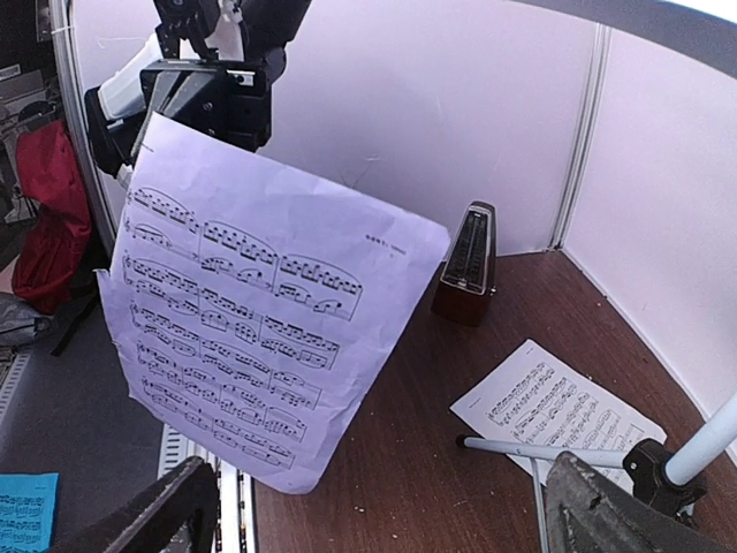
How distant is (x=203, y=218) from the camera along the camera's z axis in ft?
0.611

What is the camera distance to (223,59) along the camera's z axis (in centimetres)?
23.8

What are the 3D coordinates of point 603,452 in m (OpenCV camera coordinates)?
(0.164, 0.127, 0.225)

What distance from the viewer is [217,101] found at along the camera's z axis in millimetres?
228

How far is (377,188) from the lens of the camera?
755 mm

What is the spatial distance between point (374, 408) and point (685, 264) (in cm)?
59.1

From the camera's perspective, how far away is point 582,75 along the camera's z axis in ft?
2.249

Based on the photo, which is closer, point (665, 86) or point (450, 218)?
point (665, 86)

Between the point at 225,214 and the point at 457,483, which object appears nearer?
the point at 225,214

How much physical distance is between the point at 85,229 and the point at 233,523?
20.96 inches

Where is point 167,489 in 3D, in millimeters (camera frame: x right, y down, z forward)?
(-48, 50, 72)

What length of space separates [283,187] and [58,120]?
2.186ft

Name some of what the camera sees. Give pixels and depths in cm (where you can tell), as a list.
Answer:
- dark-red metronome (466, 265): 63.3 cm
- tripod leg (507, 447)
- white sheet (564, 408): 51.4 cm

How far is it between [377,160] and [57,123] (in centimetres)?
61.4

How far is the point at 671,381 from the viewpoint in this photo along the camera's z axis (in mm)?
539

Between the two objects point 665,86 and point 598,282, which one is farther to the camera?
point 598,282

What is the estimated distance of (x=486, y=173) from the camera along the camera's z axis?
0.784 metres

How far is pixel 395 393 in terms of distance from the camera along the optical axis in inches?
21.53
